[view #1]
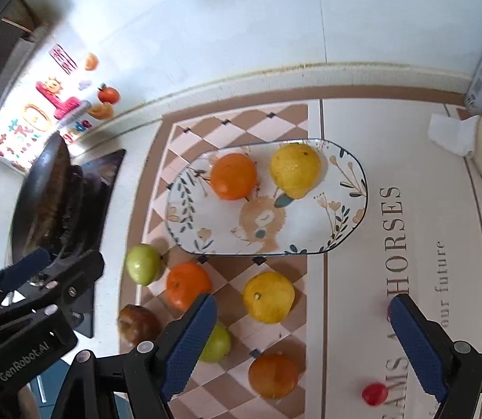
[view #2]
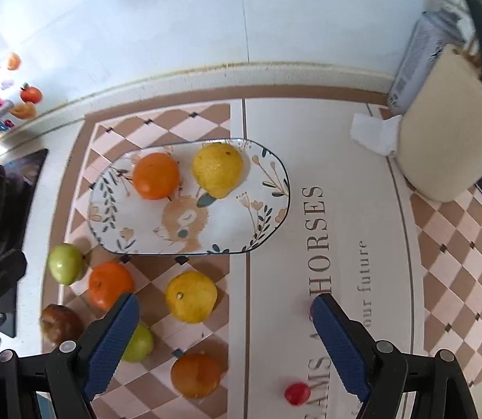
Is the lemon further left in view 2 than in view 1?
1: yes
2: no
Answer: 1: yes
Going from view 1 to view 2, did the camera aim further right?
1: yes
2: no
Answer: 1: yes
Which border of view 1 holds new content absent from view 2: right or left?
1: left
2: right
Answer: 1: left
